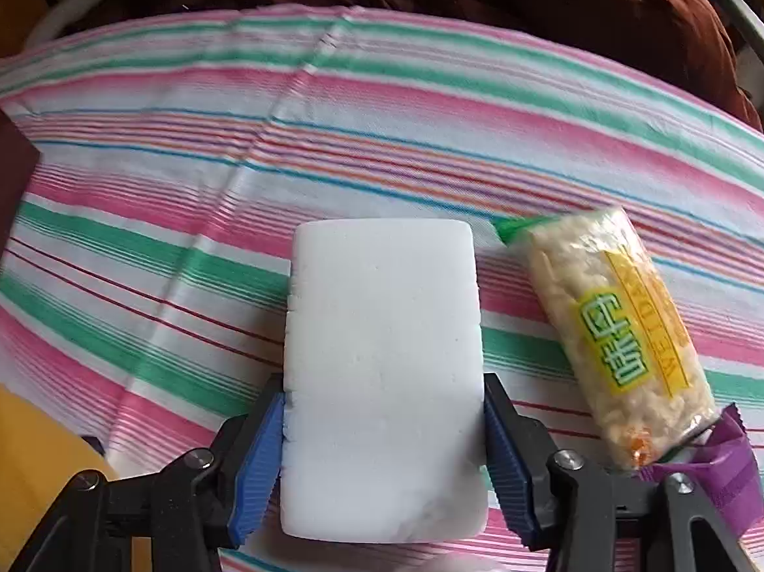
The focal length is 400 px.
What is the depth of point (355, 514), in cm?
8.9
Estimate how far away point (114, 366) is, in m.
0.149
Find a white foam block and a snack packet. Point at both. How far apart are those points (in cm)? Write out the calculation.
White foam block: at (382, 429), depth: about 9.8 cm
Snack packet: at (625, 314), depth: about 13.0 cm
Offset across the image: about 9.4 cm
Depth offset = 13.0 - 9.8 = 3.2 cm
Total distance = sqrt(offset across the image^2 + depth offset^2) = sqrt(9.4^2 + 3.2^2) = 9.9 cm
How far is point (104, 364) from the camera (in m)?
0.150
